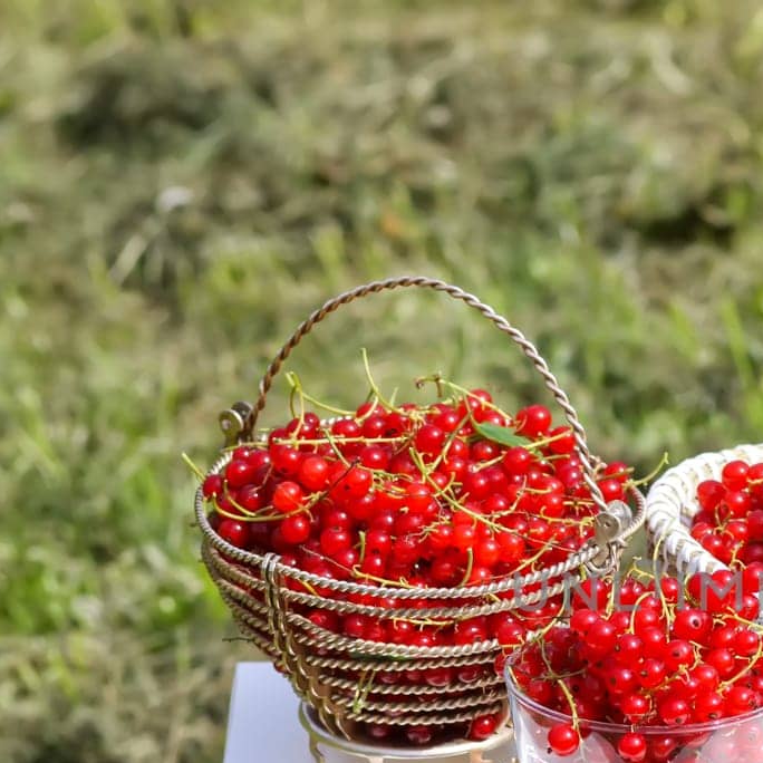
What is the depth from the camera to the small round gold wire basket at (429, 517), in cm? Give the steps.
Edges: (541, 352), (273, 667)
Actual size parallel to the image plane ≈ 14.7 cm
Size in pixels = √((541 - 273)² + (667 - 352)²) = 414 px
Focal length ≈ 4480 px
Distance = focal length × actual size / size in pixels = 4480 × 14.7 / 414 = 159.1 cm
